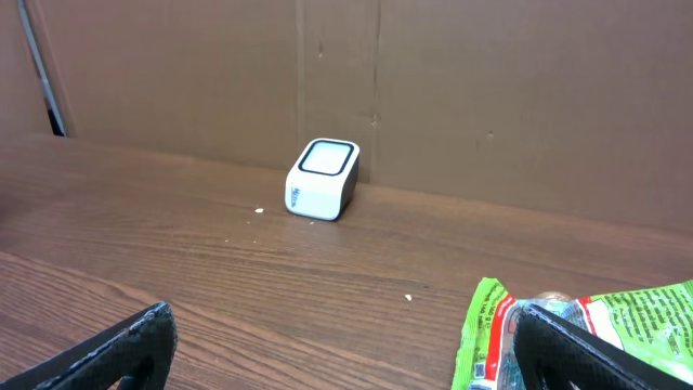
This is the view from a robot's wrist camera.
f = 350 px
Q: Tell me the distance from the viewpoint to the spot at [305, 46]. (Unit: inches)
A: 23.7 in
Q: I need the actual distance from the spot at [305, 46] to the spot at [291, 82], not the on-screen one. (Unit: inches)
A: 2.7 in
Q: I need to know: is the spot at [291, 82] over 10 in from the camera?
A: yep
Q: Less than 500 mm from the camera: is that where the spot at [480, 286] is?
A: yep
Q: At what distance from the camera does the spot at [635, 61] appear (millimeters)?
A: 464 mm
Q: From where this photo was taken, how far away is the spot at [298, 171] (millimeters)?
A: 530 mm
